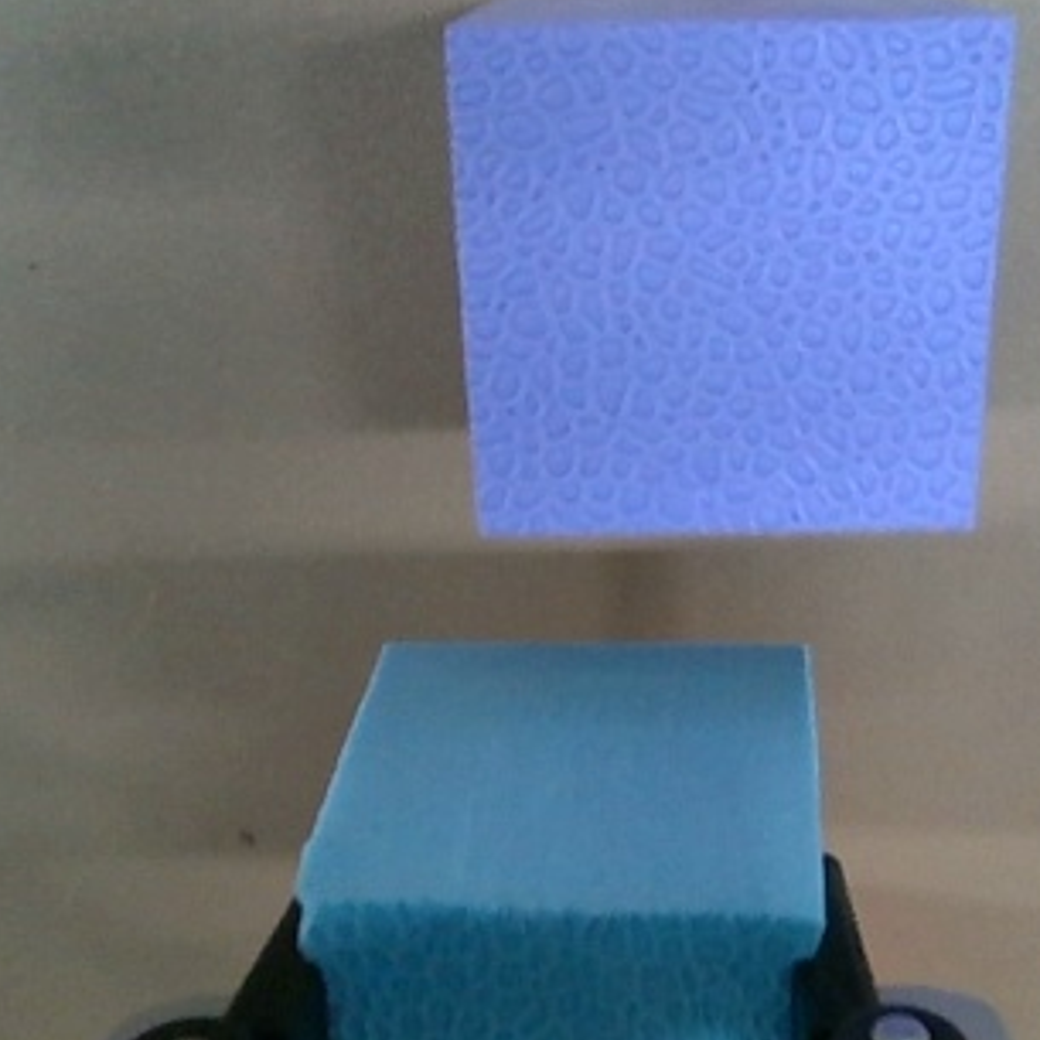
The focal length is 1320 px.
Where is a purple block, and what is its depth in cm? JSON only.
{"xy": [734, 196], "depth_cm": 14.3}
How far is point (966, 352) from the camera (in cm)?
14.9
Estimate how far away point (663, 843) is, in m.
0.139
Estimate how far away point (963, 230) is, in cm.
14.4
